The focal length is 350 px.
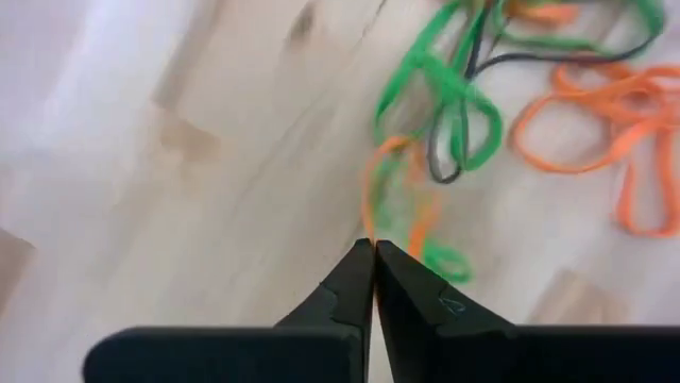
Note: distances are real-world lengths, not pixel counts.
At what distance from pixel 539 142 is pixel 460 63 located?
54 mm

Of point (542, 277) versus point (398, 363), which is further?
point (542, 277)

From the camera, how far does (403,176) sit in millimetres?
169

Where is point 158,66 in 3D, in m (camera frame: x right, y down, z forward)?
(-0.089, -0.062, 0.165)

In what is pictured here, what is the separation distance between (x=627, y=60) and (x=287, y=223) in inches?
7.12

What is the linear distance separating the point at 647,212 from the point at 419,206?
11.4cm

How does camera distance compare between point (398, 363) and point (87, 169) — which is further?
point (87, 169)

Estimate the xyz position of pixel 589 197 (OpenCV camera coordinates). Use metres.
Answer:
(0.122, 0.001, 0.169)

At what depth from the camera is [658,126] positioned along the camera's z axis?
0.164 meters

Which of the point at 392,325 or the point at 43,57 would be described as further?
the point at 43,57

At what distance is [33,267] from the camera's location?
17.9 cm

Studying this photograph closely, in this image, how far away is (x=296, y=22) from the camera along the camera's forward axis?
0.161 metres

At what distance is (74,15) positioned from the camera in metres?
0.163

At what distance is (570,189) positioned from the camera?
0.554ft

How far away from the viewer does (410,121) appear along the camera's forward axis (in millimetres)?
166

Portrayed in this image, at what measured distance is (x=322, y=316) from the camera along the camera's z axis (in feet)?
0.200

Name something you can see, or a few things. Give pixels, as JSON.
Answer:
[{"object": "orange rubber band", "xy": [395, 197]}]

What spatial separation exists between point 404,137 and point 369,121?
1.9 cm
